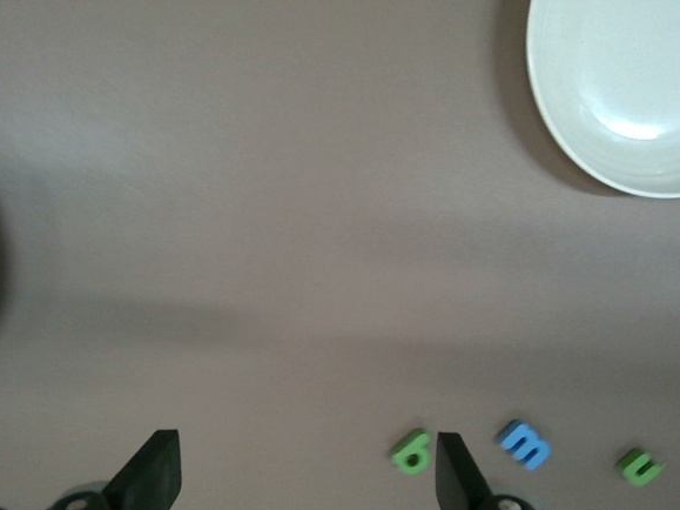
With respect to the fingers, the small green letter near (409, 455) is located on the right.
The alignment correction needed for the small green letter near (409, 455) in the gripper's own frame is 65 mm right and 80 mm down.
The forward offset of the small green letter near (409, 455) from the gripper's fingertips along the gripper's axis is 171 mm.
